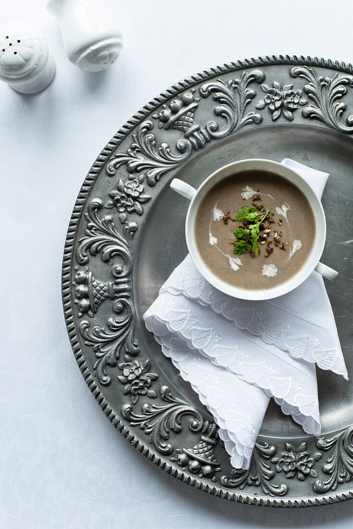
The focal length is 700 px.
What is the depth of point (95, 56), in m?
0.595
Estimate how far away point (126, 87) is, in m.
0.628
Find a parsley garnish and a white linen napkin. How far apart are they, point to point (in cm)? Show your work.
Parsley garnish: pixel (249, 229), depth ≈ 55.9 cm
White linen napkin: pixel (249, 347), depth ≈ 58.3 cm
Offset across the image ≈ 9.6 cm
Depth offset = 58.3 − 55.9 = 2.4 cm
Total distance = √(offset across the image² + depth offset²) = √(9.6² + 2.4²) = 9.9 cm
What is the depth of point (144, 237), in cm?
59.7
